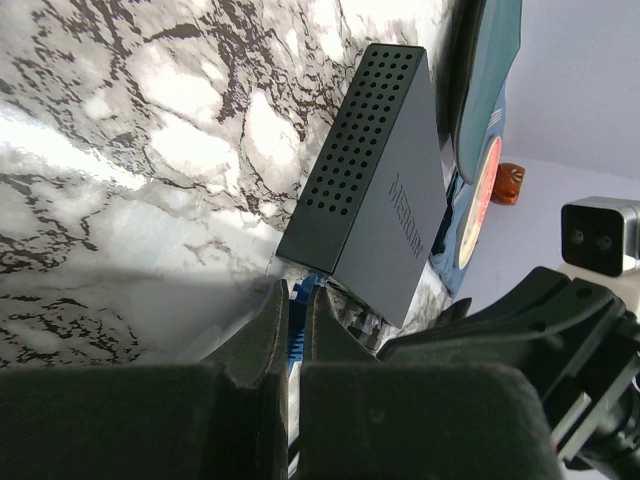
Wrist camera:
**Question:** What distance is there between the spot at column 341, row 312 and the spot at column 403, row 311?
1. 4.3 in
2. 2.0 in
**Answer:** 2.

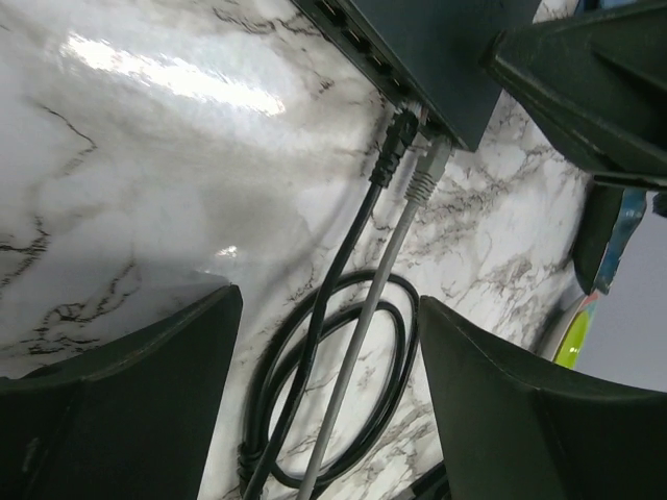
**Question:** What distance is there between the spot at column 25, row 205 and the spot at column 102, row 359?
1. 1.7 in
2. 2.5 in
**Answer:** 1.

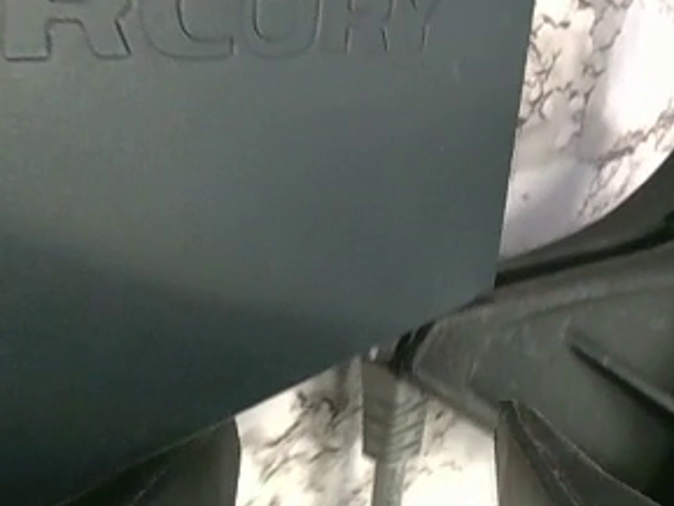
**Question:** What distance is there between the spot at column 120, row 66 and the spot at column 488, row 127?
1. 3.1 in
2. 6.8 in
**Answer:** 1.

